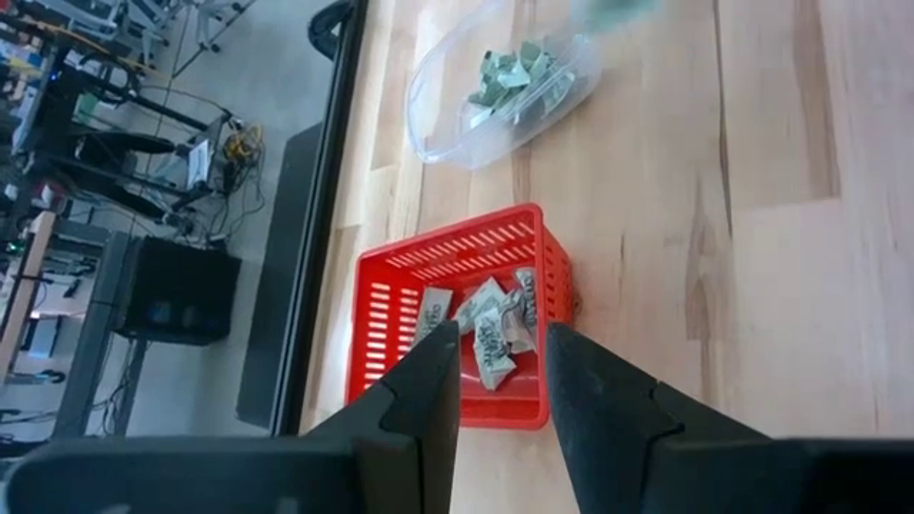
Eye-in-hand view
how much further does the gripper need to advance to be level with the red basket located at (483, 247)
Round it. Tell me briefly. Approximately 0.18 m.
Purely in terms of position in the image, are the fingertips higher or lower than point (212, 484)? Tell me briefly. The fingertips are higher in the image.
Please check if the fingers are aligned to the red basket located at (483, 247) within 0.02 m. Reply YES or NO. NO
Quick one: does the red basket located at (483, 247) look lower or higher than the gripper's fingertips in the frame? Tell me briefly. In the frame, the red basket located at (483, 247) appears higher than the gripper's fingertips.
